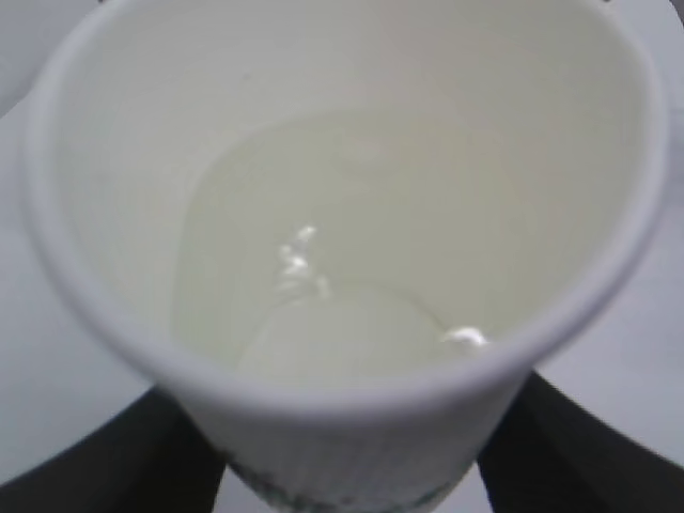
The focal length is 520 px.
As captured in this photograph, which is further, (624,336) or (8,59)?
(8,59)

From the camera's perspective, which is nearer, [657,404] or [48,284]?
[657,404]

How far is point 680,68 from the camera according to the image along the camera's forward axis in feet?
1.437

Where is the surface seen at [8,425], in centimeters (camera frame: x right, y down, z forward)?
(-16.8, 9.4, 26.7)

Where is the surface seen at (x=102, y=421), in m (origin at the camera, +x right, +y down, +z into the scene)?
(-0.121, 0.092, 0.266)

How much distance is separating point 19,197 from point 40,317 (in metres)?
0.122

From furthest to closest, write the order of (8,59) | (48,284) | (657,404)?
(8,59) > (48,284) > (657,404)

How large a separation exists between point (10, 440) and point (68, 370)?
42 millimetres

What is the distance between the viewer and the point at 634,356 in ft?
0.889

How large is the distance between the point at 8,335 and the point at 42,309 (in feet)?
0.072

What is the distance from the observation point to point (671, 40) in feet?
1.554

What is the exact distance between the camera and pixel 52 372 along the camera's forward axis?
287mm

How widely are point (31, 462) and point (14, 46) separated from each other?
1.410 feet

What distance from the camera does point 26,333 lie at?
12.04 inches

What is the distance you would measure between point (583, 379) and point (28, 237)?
354mm

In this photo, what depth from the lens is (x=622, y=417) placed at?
0.251 meters

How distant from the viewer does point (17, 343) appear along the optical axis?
301 mm

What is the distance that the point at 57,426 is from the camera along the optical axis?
0.870 feet

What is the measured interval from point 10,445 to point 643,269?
1.152 ft

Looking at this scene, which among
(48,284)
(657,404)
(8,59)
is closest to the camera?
(657,404)

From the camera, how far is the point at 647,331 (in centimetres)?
28.0

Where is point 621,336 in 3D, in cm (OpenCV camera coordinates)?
(14.7, 5.1, 28.0)
